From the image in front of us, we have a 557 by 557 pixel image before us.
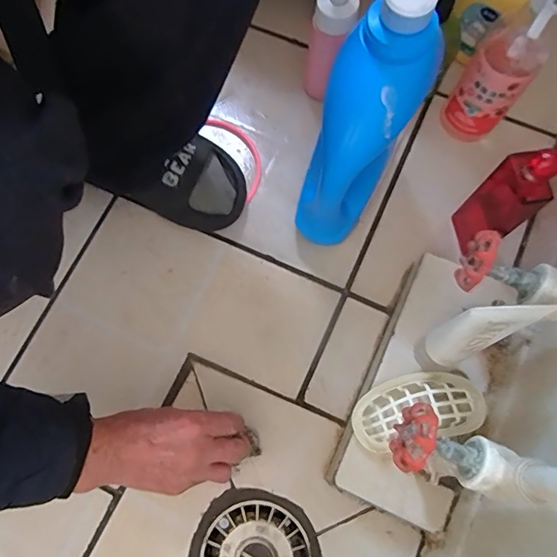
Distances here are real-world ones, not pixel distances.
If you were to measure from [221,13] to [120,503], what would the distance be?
0.46 metres

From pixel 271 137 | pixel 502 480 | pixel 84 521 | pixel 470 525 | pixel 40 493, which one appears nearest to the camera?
pixel 502 480

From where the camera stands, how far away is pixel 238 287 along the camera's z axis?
22.00 inches

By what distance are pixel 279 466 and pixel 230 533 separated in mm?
84

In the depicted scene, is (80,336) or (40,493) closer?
(40,493)

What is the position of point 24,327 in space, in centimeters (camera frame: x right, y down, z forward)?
(-28.9, 5.6, 52.1)

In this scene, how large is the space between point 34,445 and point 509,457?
1.119ft

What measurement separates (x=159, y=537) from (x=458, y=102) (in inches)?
22.99

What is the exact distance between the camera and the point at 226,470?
45.0cm

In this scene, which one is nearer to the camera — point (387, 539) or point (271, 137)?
point (387, 539)

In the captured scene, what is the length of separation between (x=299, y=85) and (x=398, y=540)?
21.66 inches

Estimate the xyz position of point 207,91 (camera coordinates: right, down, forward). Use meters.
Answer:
(-0.066, -0.171, 0.443)

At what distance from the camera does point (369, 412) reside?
1.551ft

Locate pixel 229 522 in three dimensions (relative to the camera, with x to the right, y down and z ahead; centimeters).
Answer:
(-5.2, 25.2, 48.3)

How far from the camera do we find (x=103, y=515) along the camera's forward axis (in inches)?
18.50

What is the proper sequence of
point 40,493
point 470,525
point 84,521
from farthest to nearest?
point 84,521 → point 470,525 → point 40,493

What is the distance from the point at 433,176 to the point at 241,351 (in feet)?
1.05

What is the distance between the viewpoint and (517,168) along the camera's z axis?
46.4 cm

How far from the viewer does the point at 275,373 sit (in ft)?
1.73

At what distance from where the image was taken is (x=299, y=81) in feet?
2.13

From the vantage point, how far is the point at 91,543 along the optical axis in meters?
0.46

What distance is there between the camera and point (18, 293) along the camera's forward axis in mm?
237
